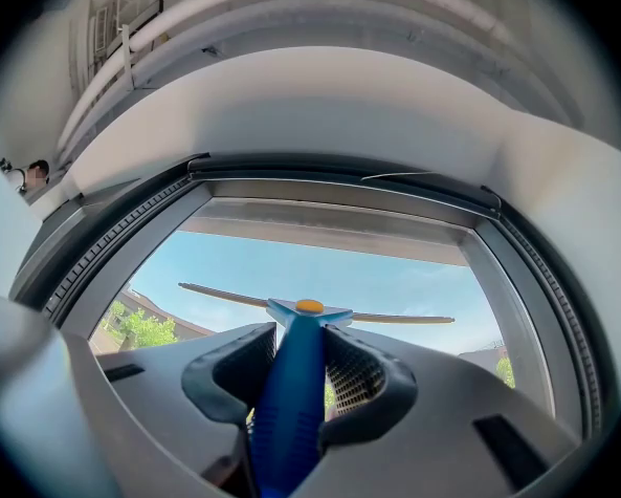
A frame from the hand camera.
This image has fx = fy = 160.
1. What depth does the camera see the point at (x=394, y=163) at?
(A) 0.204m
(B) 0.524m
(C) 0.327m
C
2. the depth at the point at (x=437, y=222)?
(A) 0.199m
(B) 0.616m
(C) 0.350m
C
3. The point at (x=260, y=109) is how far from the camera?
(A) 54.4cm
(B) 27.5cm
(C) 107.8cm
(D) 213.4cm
B
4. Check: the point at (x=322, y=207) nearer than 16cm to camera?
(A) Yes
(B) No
B
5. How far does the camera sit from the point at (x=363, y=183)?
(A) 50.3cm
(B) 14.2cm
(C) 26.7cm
C
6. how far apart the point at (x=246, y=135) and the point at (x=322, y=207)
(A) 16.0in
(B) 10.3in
B
